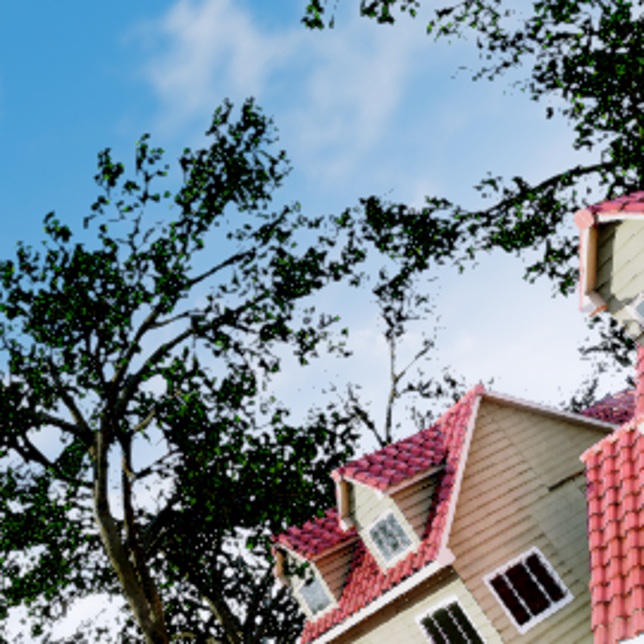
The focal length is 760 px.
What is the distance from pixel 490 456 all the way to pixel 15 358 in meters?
17.8

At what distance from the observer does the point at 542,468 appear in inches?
873

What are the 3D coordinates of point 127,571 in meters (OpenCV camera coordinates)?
(-8.33, 10.54, 31.36)

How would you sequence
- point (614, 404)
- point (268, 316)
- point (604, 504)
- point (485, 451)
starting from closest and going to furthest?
point (604, 504)
point (485, 451)
point (268, 316)
point (614, 404)

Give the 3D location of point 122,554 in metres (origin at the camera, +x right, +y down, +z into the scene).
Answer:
(-8.63, 9.95, 31.67)

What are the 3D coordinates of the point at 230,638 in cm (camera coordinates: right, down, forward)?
(-493, 1603, 3882)

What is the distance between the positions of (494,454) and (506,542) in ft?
8.09

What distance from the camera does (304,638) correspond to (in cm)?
2476

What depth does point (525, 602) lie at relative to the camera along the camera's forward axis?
19.5 metres

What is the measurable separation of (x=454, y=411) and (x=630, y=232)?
32.8 ft

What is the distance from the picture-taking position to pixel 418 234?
32.4 metres

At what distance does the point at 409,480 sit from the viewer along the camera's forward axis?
2049cm

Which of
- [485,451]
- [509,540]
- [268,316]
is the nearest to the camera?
[509,540]

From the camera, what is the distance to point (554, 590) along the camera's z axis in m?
20.0

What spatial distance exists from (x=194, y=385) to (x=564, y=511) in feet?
34.3

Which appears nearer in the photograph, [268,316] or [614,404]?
[268,316]

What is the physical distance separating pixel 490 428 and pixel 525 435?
1104mm

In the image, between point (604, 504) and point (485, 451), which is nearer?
point (604, 504)

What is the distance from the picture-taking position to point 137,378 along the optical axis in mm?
37858

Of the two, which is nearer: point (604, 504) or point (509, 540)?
point (604, 504)

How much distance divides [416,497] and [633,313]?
27.3ft

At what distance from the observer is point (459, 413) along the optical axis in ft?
74.4

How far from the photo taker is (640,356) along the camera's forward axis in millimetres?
14888
